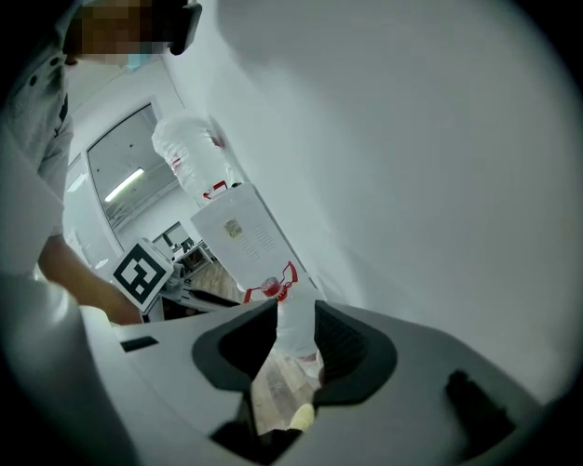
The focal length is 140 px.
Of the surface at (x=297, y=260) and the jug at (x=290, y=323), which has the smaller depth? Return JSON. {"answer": "jug at (x=290, y=323)"}
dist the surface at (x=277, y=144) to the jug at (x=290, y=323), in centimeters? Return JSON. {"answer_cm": 49.1}
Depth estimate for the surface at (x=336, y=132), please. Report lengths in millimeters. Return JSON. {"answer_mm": 156}
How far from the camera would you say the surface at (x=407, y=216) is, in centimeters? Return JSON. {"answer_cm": 14.6}
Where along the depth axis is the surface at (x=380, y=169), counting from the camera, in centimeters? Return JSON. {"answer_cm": 14.2}
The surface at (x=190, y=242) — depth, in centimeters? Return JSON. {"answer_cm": 401.8}
